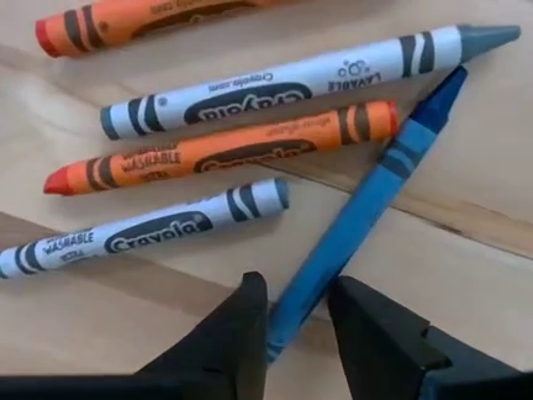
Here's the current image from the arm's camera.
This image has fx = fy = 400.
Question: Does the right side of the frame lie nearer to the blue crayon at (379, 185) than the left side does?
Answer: Yes.

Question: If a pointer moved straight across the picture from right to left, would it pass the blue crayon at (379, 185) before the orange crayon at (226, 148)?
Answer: Yes.

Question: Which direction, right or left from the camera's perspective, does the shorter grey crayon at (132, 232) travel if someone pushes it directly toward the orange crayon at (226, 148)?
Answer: Right.

